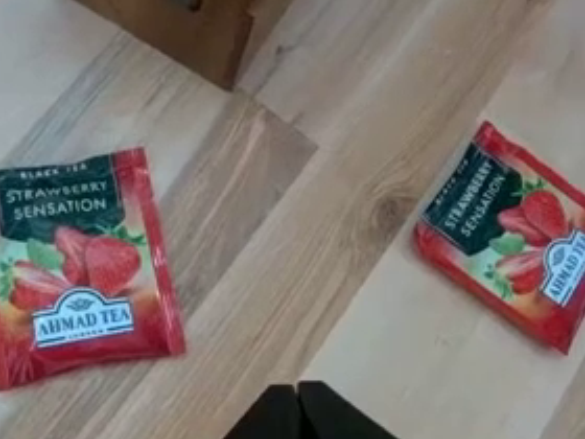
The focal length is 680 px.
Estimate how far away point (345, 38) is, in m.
0.270
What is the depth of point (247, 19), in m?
0.216
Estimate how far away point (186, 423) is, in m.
0.231
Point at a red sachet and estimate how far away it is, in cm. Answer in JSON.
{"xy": [78, 304], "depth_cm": 22.7}
